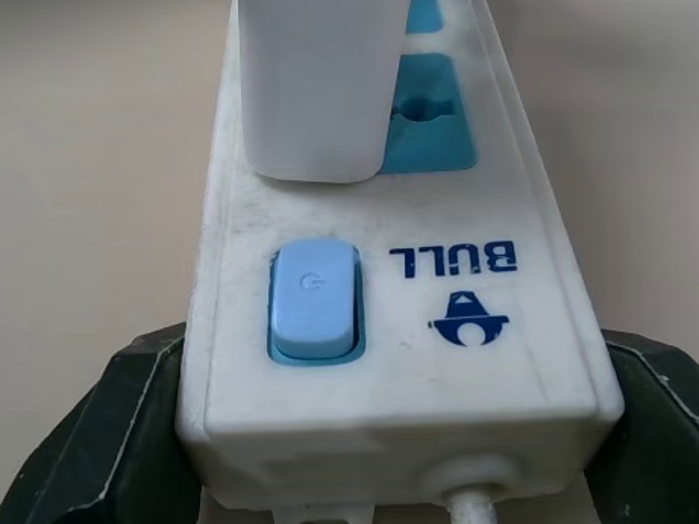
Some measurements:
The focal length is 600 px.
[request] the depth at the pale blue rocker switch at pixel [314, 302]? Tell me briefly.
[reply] I'd say 0.076 m.
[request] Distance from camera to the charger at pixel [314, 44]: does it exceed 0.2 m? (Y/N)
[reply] N
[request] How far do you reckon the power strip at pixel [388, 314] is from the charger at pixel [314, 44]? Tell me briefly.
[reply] 0.037 m
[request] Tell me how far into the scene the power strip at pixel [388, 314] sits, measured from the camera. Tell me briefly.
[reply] About 0.079 m.
